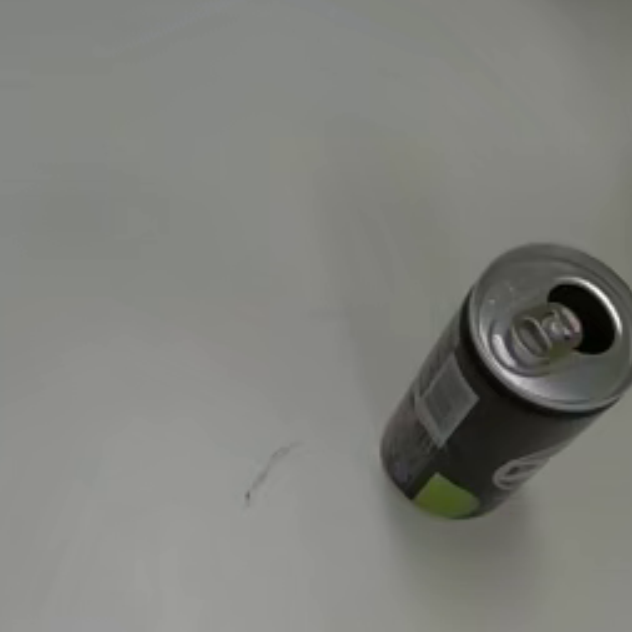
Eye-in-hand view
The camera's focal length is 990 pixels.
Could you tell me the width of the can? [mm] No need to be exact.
47
